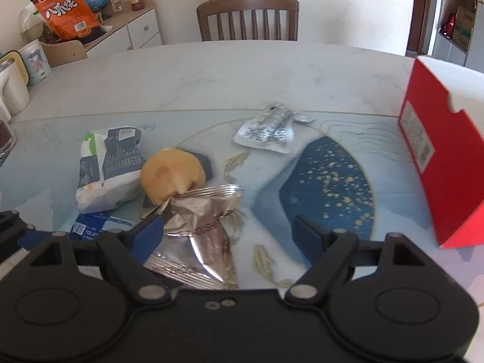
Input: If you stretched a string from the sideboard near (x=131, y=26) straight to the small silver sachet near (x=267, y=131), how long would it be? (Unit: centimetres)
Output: 92.1 cm
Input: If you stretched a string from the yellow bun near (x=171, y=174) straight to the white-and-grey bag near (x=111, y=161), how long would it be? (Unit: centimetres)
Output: 8.2 cm
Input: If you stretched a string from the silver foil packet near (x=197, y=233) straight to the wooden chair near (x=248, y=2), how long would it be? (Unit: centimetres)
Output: 108.9 cm
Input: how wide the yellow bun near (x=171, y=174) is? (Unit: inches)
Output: 2.2 in
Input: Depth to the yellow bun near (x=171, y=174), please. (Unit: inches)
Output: 8.1 in
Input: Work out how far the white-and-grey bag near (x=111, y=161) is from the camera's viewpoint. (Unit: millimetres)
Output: 243 mm
